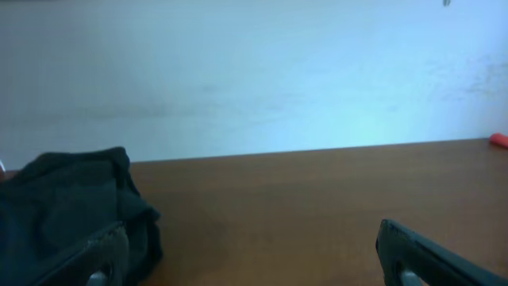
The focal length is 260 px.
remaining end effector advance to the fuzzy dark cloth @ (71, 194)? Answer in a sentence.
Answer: To be level with the fuzzy dark cloth, the gripper must still advance 14.6 centimetres.
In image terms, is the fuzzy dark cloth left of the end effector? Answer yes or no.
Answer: yes
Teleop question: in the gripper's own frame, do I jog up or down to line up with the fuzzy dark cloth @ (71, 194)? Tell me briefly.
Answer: Move the gripper down.
